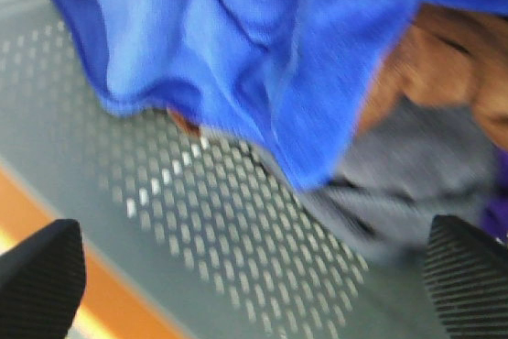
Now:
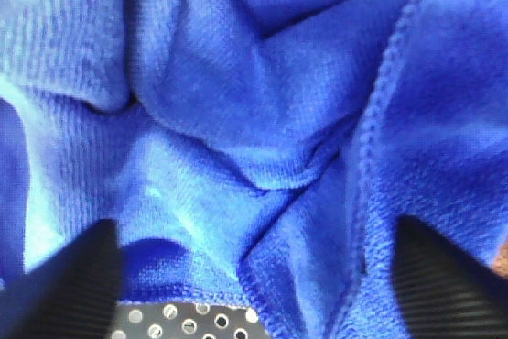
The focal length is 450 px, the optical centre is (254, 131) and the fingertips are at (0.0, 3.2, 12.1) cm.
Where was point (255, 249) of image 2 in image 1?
[245, 77]
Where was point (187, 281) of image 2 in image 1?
[199, 108]
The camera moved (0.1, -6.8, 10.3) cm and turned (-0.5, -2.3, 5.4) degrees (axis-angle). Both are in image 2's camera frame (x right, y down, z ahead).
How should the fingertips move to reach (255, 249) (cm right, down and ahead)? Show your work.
In image 1: (245, 77)
Lens distortion: small
Without the rotation = (245, 77) rotated by (0.5, 2.3, -5.4) degrees = (258, 73)
Shift in y = 73 − 249 = -176 px
Pixels from centre = 73 − 131 = -58 px
Depth = (focal length × move down − pixels from centre × move ahead) / shift = (450 × (-6.8) − (-58) × 10.3) / (-176) = (-3060 − (-597.4)) / (-176) = -2462.6 / (-176) = 14.0 cm
Right of the camera = (x − centre x) × depth / focal length = (255 − 254) × 14.0 / 450 = 0.0 cm
Down from the camera = (y − centre y) × depth / focal length = (249 − 131) × 14.0 / 450 = 3.7 cm
From the fingertips = (right, down, depth) − fingertips = (0.0, 3.7, 14.0) − (0.0, 3.2, 12.1) = (0.0, 0.5, 1.9) cm
Between the fingers? no
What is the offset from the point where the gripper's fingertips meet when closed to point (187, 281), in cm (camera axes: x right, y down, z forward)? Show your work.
In image 1: (199, 108)
Lens distortion: small
Without the rotation = (199, 108) rotated by (0.5, 2.3, -5.4) degrees = (215, 109)
Shift in y = 109 − 281 = -172 px
Pixels from centre = 109 − 131 = -22 px
Depth = (focal length × move down − pixels from centre × move ahead) / shift = (450 × (-6.8) − (-22) × 10.3) / (-172) = (-3060 − (-226.6)) / (-172) = -2833.4 / (-172) = 16.5 cm
Right of the camera = (x − centre x) × depth / focal length = (187 − 254) × 16.5 / 450 = -2.5 cm
Down from the camera = (y − centre y) × depth / focal length = (281 − 131) × 16.5 / 450 = 5.5 cm
From the fingertips = (right, down, depth) − fingertips = (-2.5, 5.5, 16.5) − (0.0, 3.2, 12.1) = (-2.5, 2.3, 4.4) cm
Between the fingers? no
